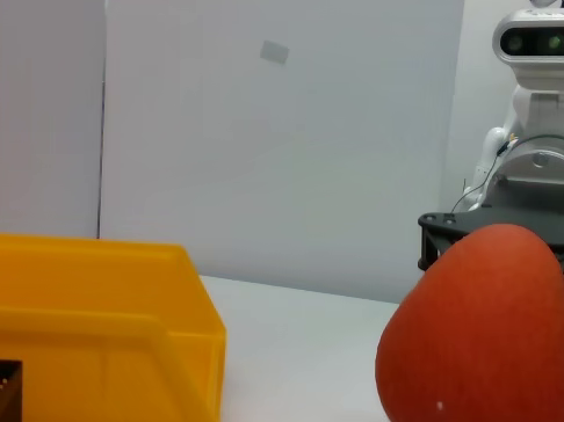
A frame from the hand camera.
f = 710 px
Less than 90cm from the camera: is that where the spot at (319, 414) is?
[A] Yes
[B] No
[A]
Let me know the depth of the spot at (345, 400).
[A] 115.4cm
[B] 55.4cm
[B]
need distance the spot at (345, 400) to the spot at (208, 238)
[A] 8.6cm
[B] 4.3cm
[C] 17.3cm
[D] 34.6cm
[D]
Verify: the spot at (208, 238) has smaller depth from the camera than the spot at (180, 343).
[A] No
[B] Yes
[A]
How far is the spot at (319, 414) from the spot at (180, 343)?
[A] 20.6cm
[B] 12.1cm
[B]
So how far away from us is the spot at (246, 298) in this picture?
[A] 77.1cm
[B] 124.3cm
[A]
